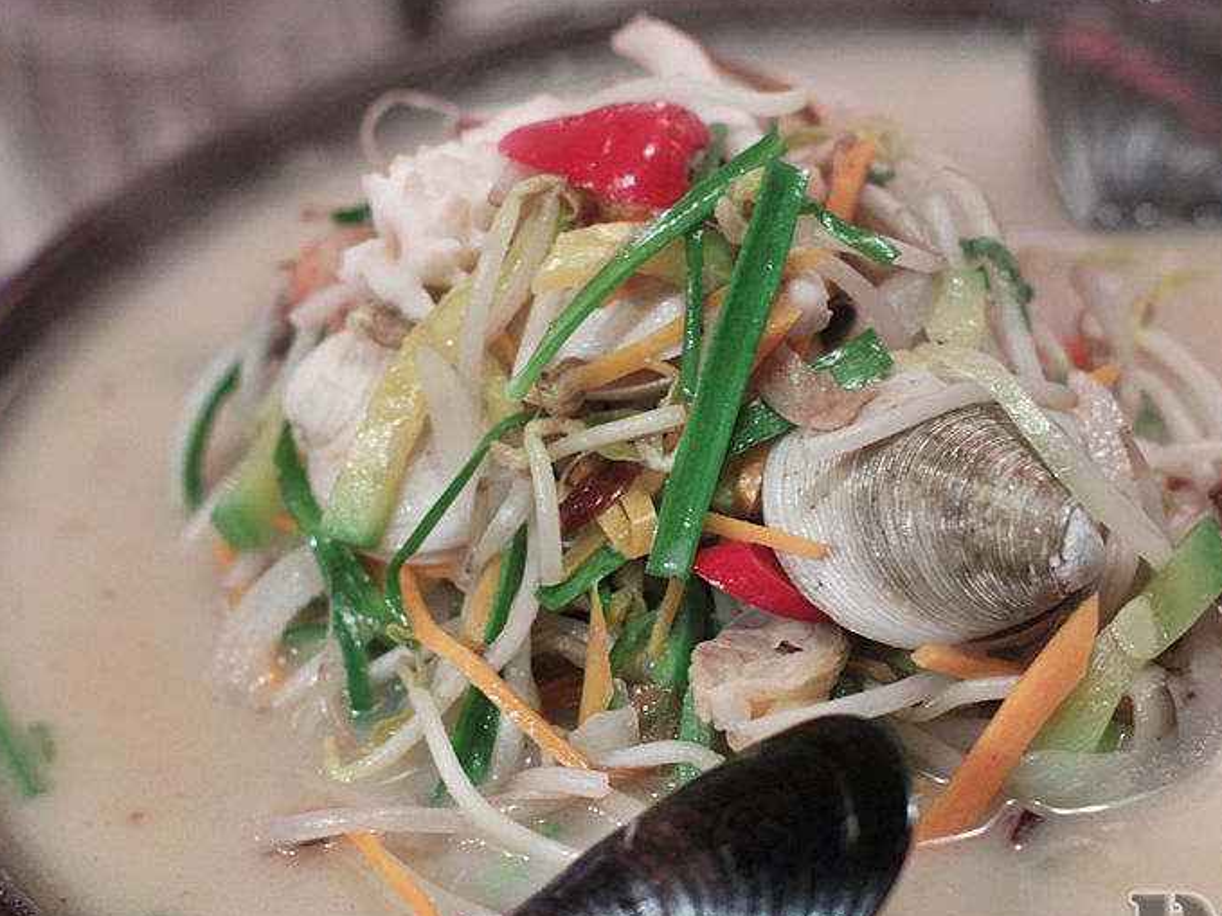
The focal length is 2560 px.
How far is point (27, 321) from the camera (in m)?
0.480
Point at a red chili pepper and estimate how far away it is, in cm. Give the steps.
Pixel: (616, 150)
Opposite edges: (497, 144), (706, 144)
Size in the image = 706 - 497 = 209 px
True size ≈ 3.2 cm
Depth = focal length * true size / size in the image = 2560 * 3.2 / 209 = 39.2 cm
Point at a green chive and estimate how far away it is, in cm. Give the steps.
Pixel: (726, 371)
Opposite edges: (661, 576), (787, 166)
Size in the image = sqrt((787 - 661)^2 + (576 - 166)^2) = 429 px
True size ≈ 6.1 cm
Depth = focal length * true size / size in the image = 2560 * 6.1 / 429 = 36.4 cm
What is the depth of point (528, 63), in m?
0.546
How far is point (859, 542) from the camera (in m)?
0.361
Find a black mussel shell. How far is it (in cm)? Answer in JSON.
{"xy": [1152, 137], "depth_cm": 49.3}
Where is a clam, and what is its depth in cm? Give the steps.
Pixel: (934, 531)
Opposite edges: (765, 513), (1104, 553)
Size in the image = sqrt((1104 - 765)^2 + (553 - 513)^2) = 341 px
True size ≈ 4.8 cm
Depth = focal length * true size / size in the image = 2560 * 4.8 / 341 = 36.0 cm
